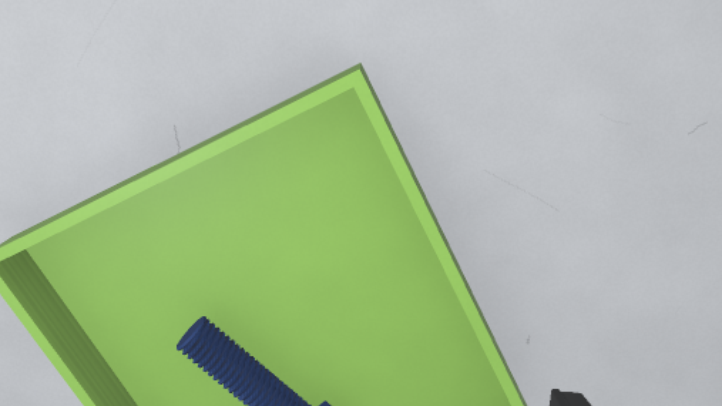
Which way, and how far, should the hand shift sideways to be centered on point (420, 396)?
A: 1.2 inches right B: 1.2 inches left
A
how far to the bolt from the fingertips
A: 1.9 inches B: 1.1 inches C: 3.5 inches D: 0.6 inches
C
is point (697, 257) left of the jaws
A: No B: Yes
A
